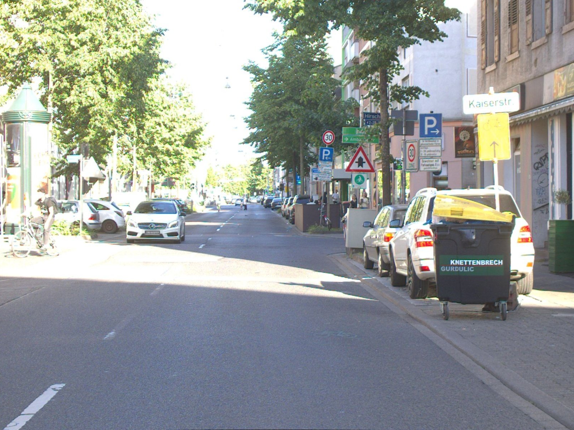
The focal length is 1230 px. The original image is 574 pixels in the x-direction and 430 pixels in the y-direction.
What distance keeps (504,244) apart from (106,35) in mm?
31669

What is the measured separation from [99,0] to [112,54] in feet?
14.3

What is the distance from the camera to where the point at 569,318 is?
50.8ft

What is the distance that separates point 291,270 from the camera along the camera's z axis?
27.0m

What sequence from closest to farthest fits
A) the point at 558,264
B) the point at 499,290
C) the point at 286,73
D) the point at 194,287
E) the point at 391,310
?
1. the point at 499,290
2. the point at 391,310
3. the point at 194,287
4. the point at 558,264
5. the point at 286,73

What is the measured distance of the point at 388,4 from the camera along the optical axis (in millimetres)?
28493

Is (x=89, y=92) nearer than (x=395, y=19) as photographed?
No

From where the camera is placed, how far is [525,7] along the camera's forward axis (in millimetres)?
31548

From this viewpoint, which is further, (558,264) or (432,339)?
(558,264)

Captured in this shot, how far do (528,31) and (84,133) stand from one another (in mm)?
28155

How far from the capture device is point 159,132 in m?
69.8

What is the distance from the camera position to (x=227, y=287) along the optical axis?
69.5ft

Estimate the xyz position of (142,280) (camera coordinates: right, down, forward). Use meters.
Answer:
(-2.69, 1.20, 22.82)

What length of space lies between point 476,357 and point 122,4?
34.7m

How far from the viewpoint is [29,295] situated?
775 inches

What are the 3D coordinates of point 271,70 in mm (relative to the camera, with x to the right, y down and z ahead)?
(-1044, -9349, 79607)

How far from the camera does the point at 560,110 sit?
26.7m

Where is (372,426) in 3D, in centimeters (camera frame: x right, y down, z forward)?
(59, 144, 843)

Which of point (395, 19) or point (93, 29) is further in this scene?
point (93, 29)

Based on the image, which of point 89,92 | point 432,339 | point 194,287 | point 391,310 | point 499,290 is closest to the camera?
point 432,339

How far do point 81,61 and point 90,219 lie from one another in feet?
20.2

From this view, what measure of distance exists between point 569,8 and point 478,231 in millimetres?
13271

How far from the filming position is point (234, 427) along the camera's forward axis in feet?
27.2
